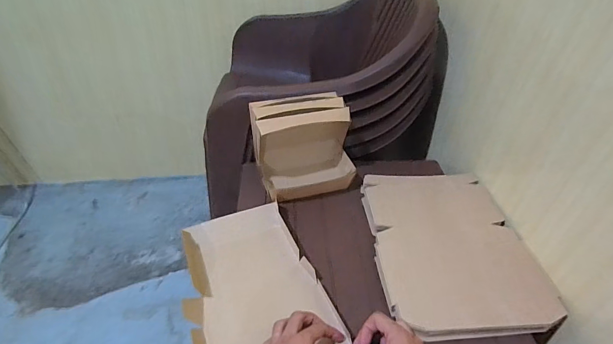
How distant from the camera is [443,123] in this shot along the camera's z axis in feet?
2.911

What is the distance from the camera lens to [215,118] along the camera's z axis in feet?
2.617

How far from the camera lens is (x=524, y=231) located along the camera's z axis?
61.6 cm

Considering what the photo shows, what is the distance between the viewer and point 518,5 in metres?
0.621

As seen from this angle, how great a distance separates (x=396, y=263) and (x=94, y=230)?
126.3 centimetres

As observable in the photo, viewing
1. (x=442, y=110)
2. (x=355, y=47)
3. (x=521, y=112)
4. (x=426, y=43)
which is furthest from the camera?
(x=355, y=47)

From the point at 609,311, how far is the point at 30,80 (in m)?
1.796

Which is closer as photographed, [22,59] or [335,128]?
[335,128]

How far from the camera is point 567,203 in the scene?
529mm

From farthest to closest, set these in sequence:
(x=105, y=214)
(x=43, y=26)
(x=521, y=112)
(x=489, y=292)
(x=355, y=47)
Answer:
(x=105, y=214), (x=43, y=26), (x=355, y=47), (x=521, y=112), (x=489, y=292)

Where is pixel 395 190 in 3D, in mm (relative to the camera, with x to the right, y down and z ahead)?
(174, 37, 691)

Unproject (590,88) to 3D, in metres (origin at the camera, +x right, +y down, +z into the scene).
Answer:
(0.388, -0.114, 0.482)

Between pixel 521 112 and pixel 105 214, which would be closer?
pixel 521 112

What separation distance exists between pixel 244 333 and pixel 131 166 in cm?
133.4

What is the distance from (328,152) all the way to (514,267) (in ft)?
1.361

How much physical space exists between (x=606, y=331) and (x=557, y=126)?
0.292 metres

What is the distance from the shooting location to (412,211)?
66.2cm

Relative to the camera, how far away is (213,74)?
1.394 m

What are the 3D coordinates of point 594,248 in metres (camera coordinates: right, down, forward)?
(0.397, 0.106, 0.488)

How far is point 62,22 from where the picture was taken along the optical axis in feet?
4.018

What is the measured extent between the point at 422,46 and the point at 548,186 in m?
0.369

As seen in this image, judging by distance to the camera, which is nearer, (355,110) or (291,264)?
(291,264)

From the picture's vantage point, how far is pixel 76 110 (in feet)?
4.640
